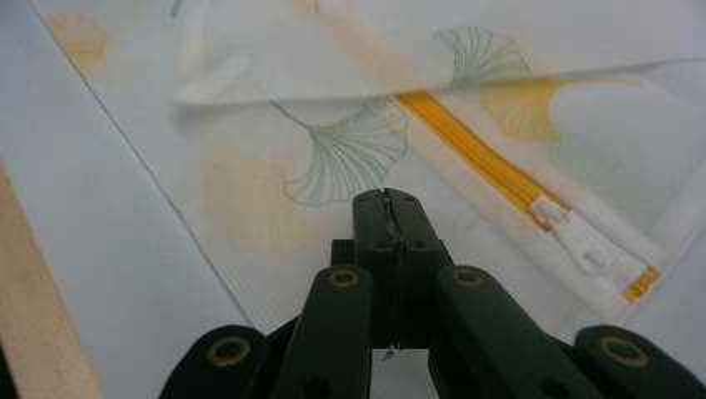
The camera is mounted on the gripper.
[request] I need the actual distance from the spot at pixel [84, 320] to the spot at pixel [245, 68], not the on-screen one. Report lengths in centimeters.
[reply] I'd say 10.7 cm.
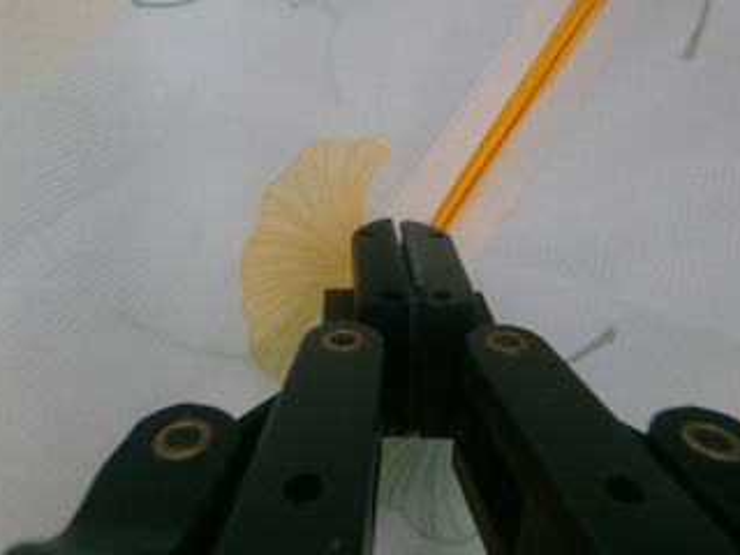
[request] I need the actual distance from the spot at pixel [625, 378] to the spot at pixel [401, 183], not the on-screen one. Report lengths in centimeters.
[reply] I'd say 7.0 cm.
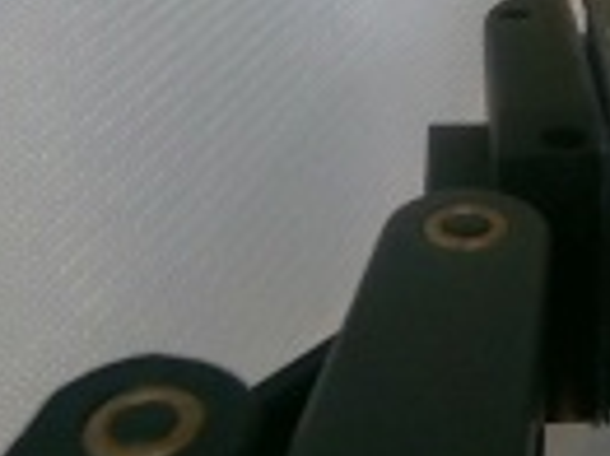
[request] I need the actual distance from the spot at pixel [426, 328] to the spot at pixel [412, 453], not the on-screen one. Report lengths in centimeters.
[reply] I'd say 1.0 cm.
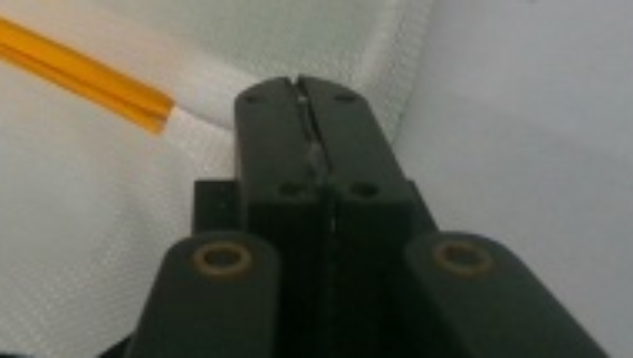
[request] I need the actual distance from the spot at pixel [165, 202] to the spot at pixel [527, 155], not the on-screen one. Report lengths in centimeters.
[reply] I'd say 5.1 cm.
